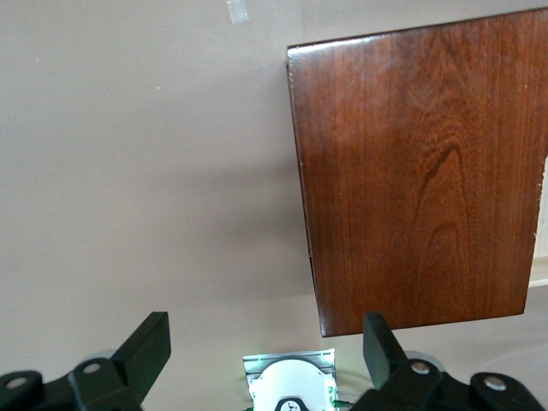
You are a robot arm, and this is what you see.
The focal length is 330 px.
Q: Distance of point (186, 56) from the lens in cm?
A: Approximately 50.3 centimetres
Q: Distance of point (138, 138) from the lens in cm?
A: Approximately 54.6 centimetres
Q: Distance of point (530, 48) from the lens in cm?
A: Approximately 30.8 centimetres
Q: Distance of point (31, 342) from the lens in cm?
A: Approximately 69.5 centimetres
Q: Distance of point (133, 140) from the lens in cm?
A: Approximately 54.7 centimetres
